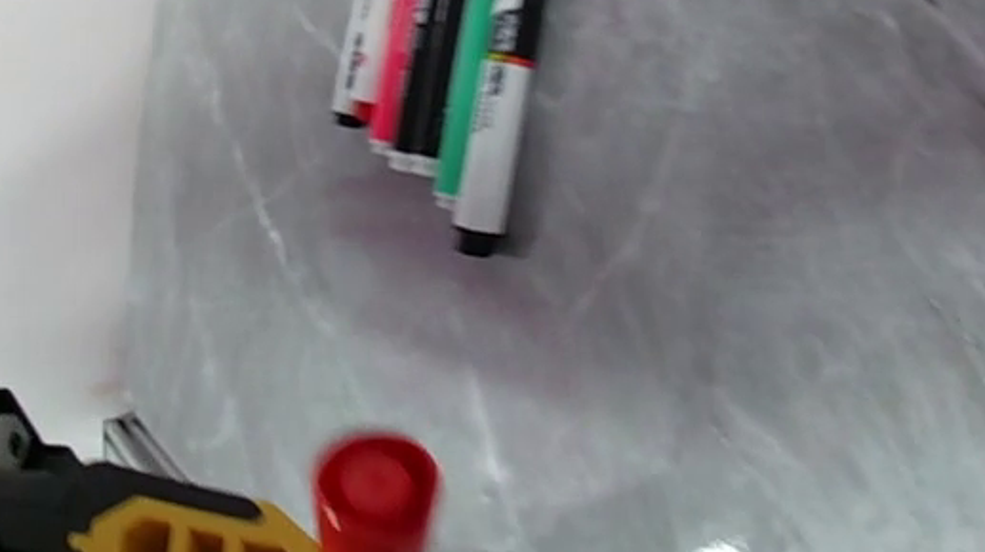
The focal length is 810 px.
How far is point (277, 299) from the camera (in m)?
0.406
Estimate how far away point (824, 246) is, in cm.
18.0
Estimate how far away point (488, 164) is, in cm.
26.1
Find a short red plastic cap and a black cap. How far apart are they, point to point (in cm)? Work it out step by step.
Short red plastic cap: at (376, 480), depth ≈ 9.9 cm
Black cap: at (471, 242), depth ≈ 26.6 cm
Gap across the image ≈ 3.6 cm
Depth gap = 26.6 - 9.9 = 16.7 cm
Distance = √(gap across the image² + depth gap²) = √(3.6² + 16.7²) = 17.1 cm
